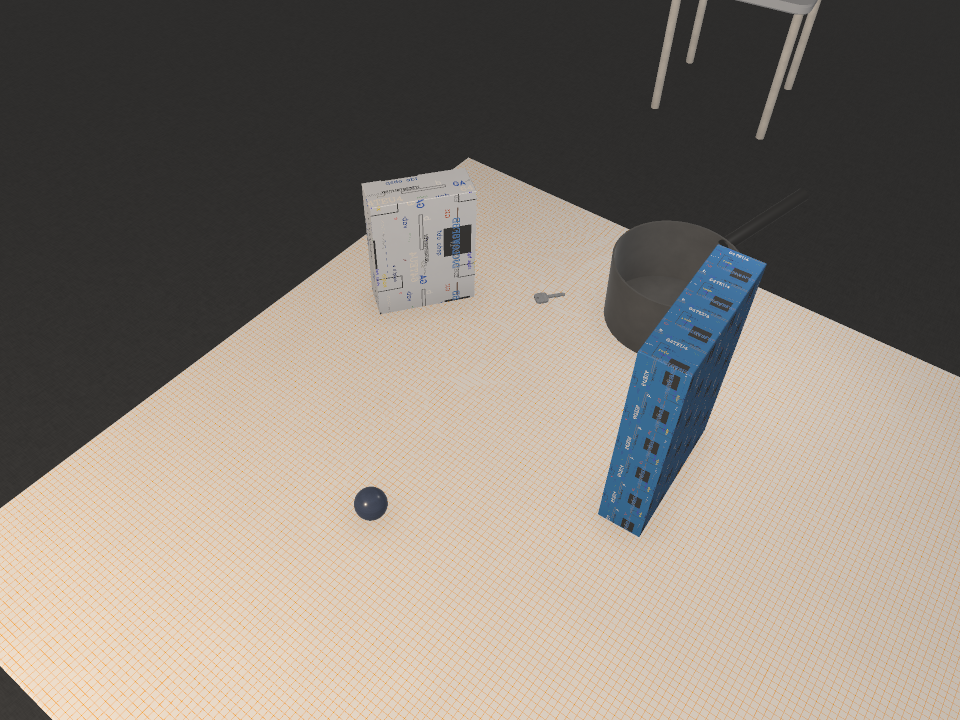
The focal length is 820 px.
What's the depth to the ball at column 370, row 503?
101.4 cm.
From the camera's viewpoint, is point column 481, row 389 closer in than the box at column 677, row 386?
No.
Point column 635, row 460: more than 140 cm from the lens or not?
No.
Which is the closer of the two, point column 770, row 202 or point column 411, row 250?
Point column 411, row 250.
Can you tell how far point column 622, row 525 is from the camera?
104.0 cm.
